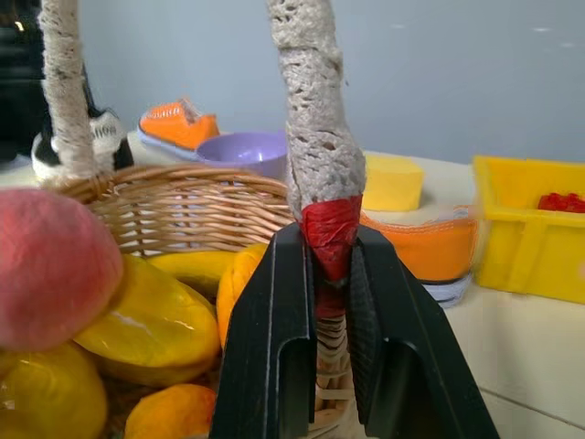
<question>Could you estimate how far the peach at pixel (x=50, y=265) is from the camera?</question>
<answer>15 centimetres</answer>
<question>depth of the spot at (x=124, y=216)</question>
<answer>25 centimetres</answer>
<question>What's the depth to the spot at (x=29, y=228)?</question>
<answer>14 centimetres</answer>
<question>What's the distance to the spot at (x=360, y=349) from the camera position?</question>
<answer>7 centimetres</answer>
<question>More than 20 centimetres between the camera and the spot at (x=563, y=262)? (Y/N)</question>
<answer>Y</answer>
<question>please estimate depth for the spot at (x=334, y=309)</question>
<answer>8 centimetres</answer>
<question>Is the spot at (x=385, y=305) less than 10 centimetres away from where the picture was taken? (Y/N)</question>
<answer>Y</answer>
